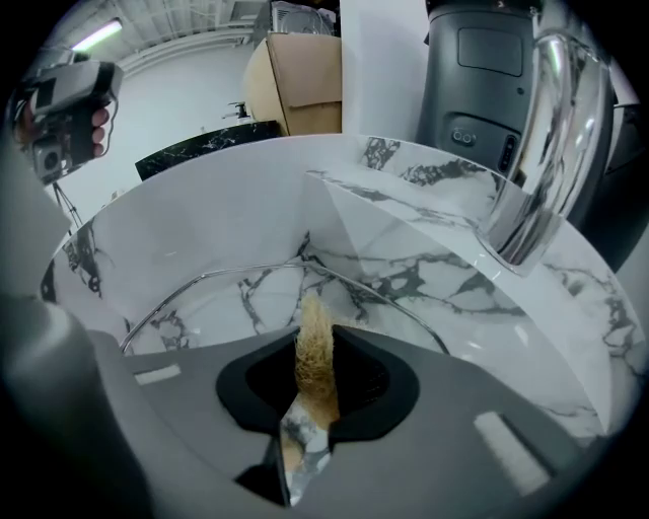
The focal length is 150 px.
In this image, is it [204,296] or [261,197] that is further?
[204,296]

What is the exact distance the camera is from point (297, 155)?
15.3 centimetres

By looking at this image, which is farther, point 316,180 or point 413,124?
point 413,124

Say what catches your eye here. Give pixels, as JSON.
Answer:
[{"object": "faucet", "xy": [537, 152]}, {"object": "tan scrubber", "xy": [314, 324]}]

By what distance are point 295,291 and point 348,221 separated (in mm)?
118

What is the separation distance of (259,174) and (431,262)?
6.76 inches

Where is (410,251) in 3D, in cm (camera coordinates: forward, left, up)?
(9.5, -5.8, 0.1)

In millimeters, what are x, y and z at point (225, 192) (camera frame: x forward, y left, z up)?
(134, 100, 62)

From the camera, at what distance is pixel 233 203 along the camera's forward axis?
0.477 ft

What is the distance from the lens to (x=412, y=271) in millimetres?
99

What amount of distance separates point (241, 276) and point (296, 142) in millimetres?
191

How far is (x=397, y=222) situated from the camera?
0.095m

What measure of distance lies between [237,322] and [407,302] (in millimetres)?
187

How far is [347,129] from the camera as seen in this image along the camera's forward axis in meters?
0.455

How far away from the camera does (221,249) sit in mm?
166

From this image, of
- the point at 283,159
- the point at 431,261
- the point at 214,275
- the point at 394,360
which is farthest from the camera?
the point at 214,275

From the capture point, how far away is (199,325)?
154mm

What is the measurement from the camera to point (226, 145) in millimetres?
399
